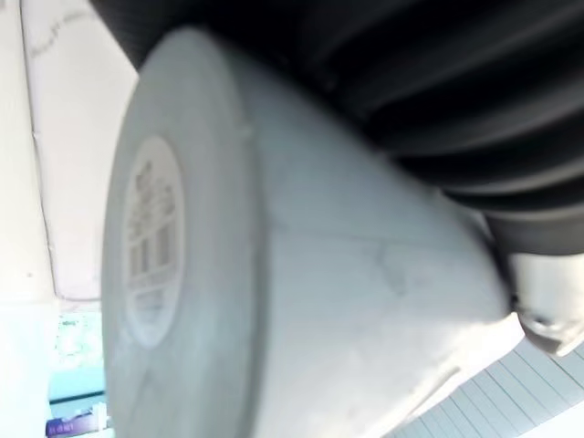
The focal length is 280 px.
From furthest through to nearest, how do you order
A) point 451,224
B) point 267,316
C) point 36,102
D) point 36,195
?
1. point 36,195
2. point 36,102
3. point 451,224
4. point 267,316

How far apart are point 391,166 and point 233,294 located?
4.3 centimetres

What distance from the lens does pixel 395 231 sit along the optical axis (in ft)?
0.203

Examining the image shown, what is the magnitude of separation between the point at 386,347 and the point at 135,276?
0.215 ft

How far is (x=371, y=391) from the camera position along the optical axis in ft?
0.197

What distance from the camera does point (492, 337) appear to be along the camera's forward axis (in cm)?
8.1

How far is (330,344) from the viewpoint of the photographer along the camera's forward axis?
5.3 cm

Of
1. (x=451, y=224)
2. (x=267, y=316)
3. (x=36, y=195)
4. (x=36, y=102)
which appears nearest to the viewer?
(x=267, y=316)

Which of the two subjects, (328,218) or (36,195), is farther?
(36,195)

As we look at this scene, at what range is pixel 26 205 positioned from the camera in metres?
0.549

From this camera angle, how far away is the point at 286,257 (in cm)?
4.9

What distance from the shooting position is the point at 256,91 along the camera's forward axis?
1.96 inches

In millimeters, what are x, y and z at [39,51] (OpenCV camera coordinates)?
(-399, -269, 417)

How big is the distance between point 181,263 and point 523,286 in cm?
8.9

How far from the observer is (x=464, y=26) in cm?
4.2

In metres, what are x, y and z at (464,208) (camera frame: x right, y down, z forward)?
(0.042, -0.005, 0.070)

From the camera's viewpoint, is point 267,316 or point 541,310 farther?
point 541,310

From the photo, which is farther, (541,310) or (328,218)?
(541,310)

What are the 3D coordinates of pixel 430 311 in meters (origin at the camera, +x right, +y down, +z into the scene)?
(0.032, 0.021, 0.068)

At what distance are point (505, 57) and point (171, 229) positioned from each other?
7.0cm

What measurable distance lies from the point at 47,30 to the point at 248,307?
1.966 feet

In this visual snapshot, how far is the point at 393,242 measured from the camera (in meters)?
0.062

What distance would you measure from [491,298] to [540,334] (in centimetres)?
2.1
